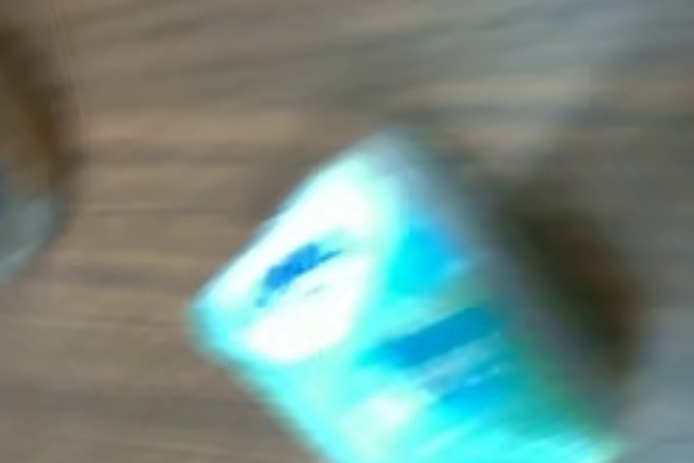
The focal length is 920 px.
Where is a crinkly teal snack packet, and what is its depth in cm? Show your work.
Location: (382, 314)
Edge pixels: (322, 454), (520, 257)
Size in the image = sqrt((520 - 322)^2 + (454 - 257)^2) = 279 px
Actual size ≈ 5.3 cm
Depth = focal length * actual size / size in the image = 920 * 5.3 / 279 = 17.5 cm
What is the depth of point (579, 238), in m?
0.177
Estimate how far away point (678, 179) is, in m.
0.166
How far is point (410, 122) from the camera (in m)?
0.180
